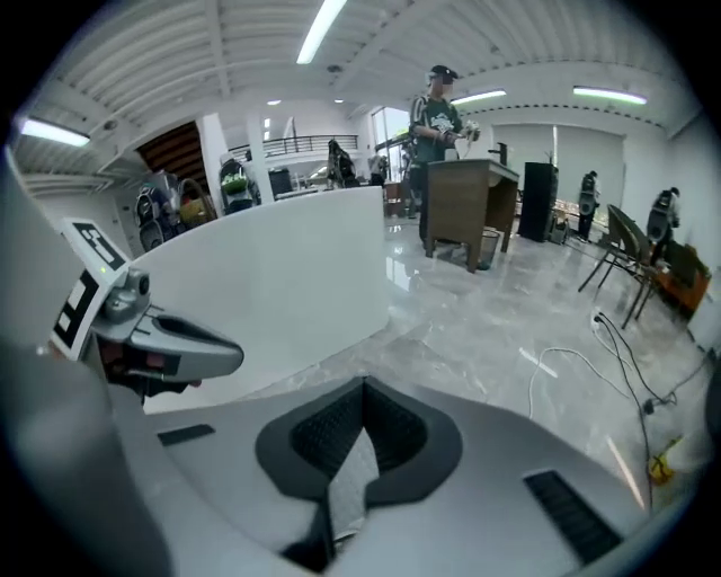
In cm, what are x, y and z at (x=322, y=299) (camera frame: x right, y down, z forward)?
(-12.9, 2.2, 53.8)

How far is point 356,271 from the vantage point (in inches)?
22.19

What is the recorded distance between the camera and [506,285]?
35.47 inches

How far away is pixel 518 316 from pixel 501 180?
1.262 m

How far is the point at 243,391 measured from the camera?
20.04 inches

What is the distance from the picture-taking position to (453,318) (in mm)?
748

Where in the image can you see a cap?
[444, 71]

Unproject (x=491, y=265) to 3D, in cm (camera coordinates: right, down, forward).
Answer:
(102.3, -21.6, 115.5)

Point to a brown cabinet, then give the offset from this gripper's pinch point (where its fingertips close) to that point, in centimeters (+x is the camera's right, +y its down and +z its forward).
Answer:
(468, 204), offset (68.2, -61.9, 81.2)

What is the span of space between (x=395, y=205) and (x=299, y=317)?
12.427 feet

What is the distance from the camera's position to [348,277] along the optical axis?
55.7 centimetres

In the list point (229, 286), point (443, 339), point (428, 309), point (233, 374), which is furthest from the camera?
point (428, 309)

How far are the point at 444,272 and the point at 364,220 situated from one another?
0.871m

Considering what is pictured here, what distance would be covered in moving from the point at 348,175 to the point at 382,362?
2.785 metres

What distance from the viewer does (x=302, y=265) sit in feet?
1.501

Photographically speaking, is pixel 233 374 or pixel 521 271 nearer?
pixel 233 374

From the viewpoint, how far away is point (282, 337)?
51.2cm

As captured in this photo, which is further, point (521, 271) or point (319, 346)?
point (521, 271)

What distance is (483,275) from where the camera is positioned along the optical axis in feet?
3.397
